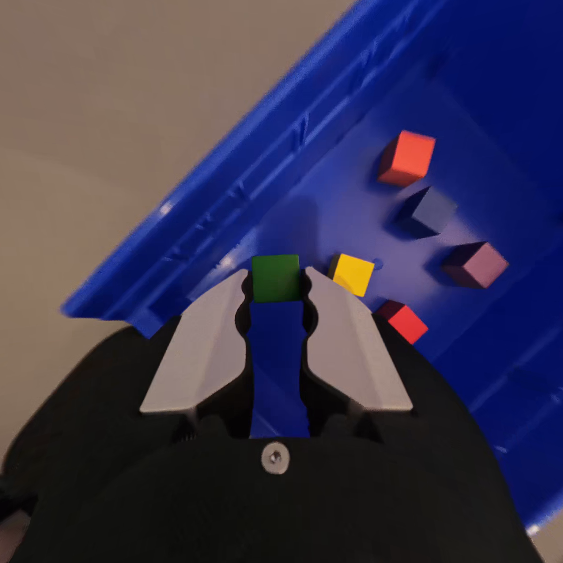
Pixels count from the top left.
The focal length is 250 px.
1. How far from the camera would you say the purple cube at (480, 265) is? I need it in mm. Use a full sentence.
From the lens, the purple cube at (480, 265) is about 178 millimetres away.
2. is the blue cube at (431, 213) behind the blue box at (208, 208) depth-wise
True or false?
true
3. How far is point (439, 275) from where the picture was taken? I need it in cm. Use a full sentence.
Point (439, 275) sits 20.5 centimetres from the camera.
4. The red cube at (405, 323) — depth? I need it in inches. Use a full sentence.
The range from the camera to the red cube at (405, 323) is 7.0 inches.
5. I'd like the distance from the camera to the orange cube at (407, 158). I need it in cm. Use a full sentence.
In camera coordinates, the orange cube at (407, 158) has a depth of 17.3 centimetres.
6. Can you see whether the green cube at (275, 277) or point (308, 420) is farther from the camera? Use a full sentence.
Between point (308, 420) and the green cube at (275, 277), the one that lies farther from the camera is point (308, 420).
